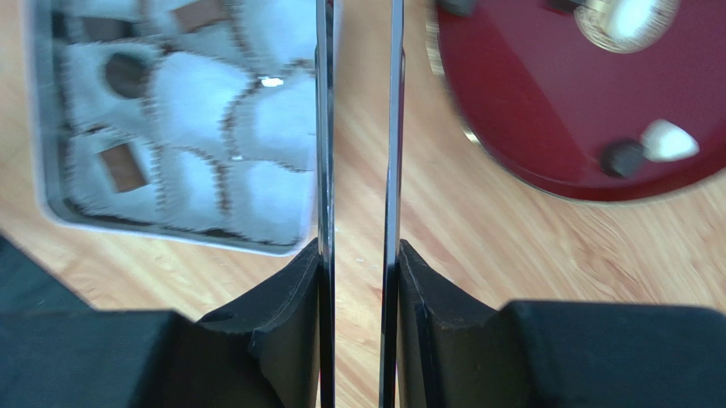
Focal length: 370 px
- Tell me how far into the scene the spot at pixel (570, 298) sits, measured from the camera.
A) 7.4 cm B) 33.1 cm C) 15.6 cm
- B
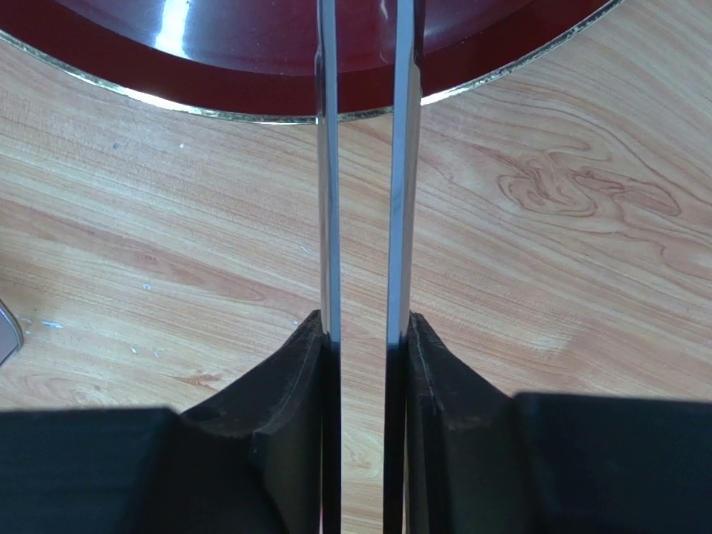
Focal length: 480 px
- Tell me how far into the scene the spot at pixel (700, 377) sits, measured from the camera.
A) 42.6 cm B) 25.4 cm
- B
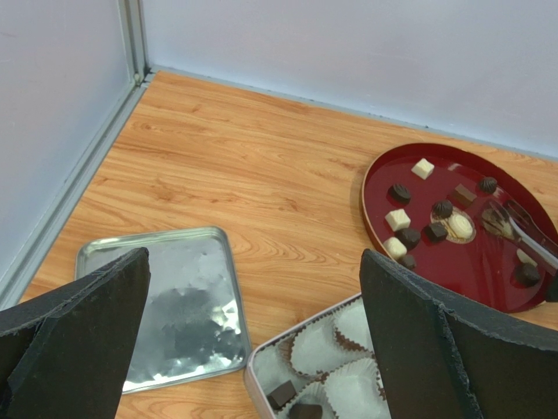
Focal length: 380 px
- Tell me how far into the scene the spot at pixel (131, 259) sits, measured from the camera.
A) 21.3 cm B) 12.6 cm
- B
